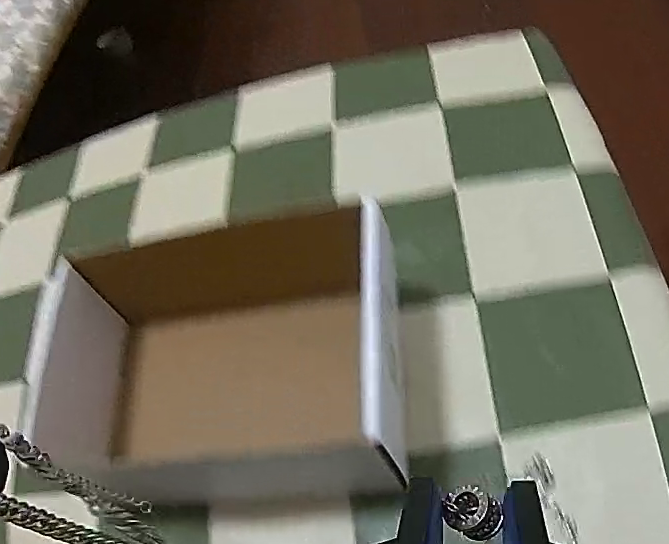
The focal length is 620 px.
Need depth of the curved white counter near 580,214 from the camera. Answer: No curved white counter in view.
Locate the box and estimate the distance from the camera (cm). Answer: 246,362, 34.4 cm
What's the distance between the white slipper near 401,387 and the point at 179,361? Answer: White slipper not visible.
